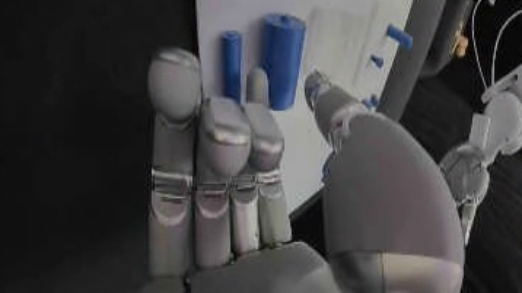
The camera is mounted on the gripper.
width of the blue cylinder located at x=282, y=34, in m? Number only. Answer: 0.028
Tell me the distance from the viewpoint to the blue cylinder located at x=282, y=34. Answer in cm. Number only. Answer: 12.9
